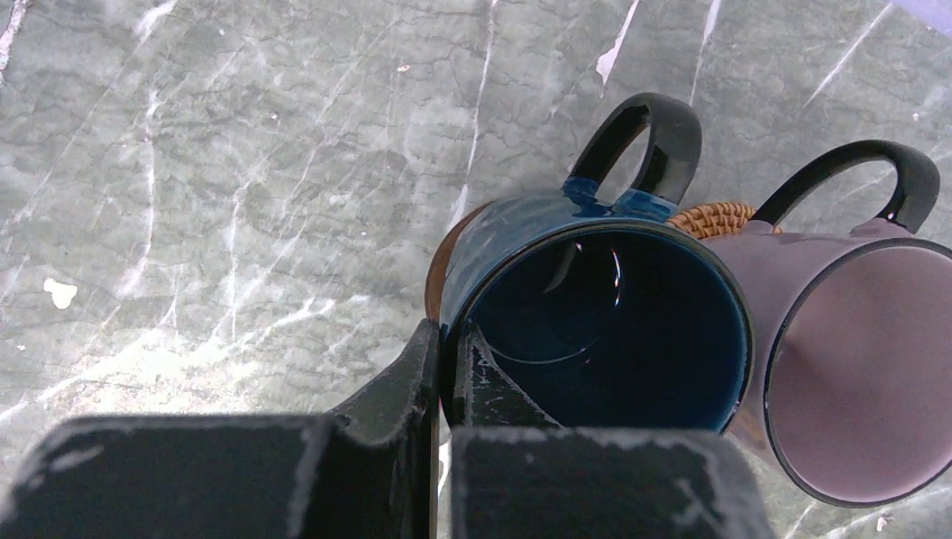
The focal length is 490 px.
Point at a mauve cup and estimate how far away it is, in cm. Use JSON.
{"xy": [844, 418], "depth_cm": 19.1}
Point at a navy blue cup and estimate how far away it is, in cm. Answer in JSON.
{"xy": [600, 298], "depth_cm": 19.2}
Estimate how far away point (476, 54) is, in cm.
21.1
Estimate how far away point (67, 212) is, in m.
0.19
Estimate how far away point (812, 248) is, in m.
0.15
